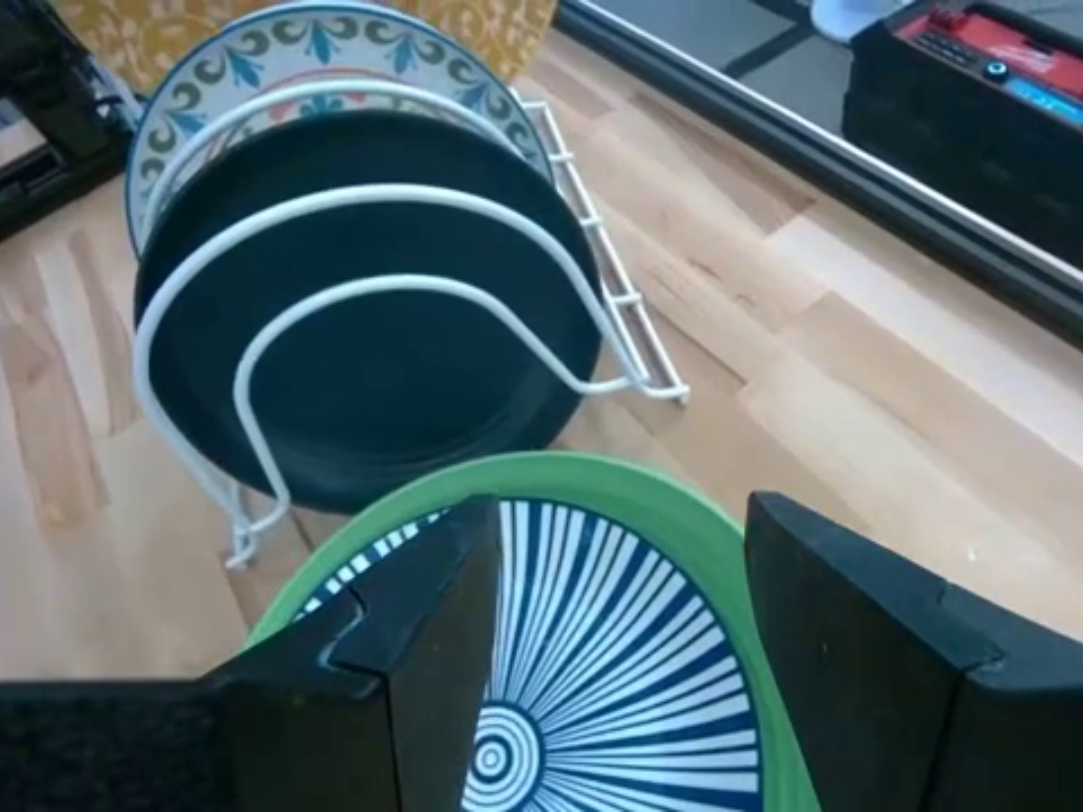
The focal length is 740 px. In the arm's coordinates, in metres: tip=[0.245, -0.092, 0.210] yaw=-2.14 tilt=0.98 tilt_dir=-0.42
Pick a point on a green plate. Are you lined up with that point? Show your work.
Green plate: at (630, 718)
Where the gripper would land if lowered straight down: (722, 749)
Offset right in the image ≈ -0.035 m
Offset up in the image ≈ 0.013 m
Image right, in the arm's axes = (cos(yaw), sin(yaw)) = (cos(-2.14), sin(-2.14)) = (-0.539, -0.842)
Image up, in the arm's axes = (-sin(yaw), cos(yaw)) = (0.842, -0.539)
Move = offset right × image right + offset up × image up = -0.035 × (-0.539, -0.842) + 0.013 × (0.842, -0.539) = (0.030, 0.022) m
New position = tip + move = (0.245, -0.092) + (0.030, 0.022) = (0.275, -0.070) m
Distance to move = √(0.030² + 0.022²) = 0.037 m
Lined up (within 0.02 m)? 0.037 ≥ 0.02, so no
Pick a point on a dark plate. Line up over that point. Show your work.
Dark plate: at (404, 386)
Where the gripper would land if lowered straight down: (722, 749)
Offset right in the image ≈ -0.125 m
Offset up in the image ≈ 0.147 m
Image right, in the arm's axes = (cos(yaw), sin(yaw)) = (cos(-2.14), sin(-2.14)) = (-0.539, -0.842)
Image up, in the arm's axes = (-sin(yaw), cos(yaw)) = (0.842, -0.539)
Move = offset right × image right + offset up × image up = -0.125 × (-0.539, -0.842) + 0.147 × (0.842, -0.539) = (0.191, 0.026) m
New position = tip + move = (0.245, -0.092) + (0.191, 0.026) = (0.436, -0.066) m
Distance to move = √(0.191² + 0.026²) = 0.193 m
Already lined up (within 0.02 m)? 0.193 ≥ 0.02, so no
